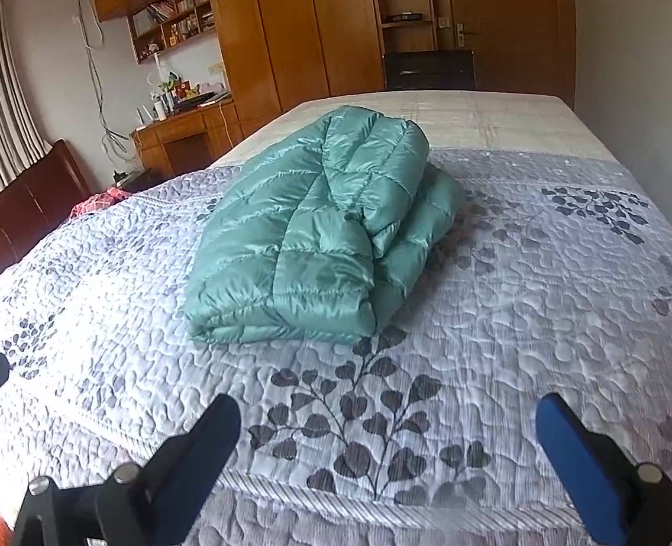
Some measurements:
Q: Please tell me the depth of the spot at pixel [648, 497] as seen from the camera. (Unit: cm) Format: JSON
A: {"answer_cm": 4.4}
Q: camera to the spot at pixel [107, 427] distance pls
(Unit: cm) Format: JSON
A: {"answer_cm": 31.7}
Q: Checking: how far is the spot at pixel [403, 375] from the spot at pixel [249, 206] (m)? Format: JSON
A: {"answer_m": 0.234}
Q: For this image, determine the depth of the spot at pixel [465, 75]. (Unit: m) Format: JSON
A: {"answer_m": 1.472}
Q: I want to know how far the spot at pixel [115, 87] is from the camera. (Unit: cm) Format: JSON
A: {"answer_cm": 247.4}
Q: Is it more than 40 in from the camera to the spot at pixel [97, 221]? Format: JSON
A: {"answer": false}
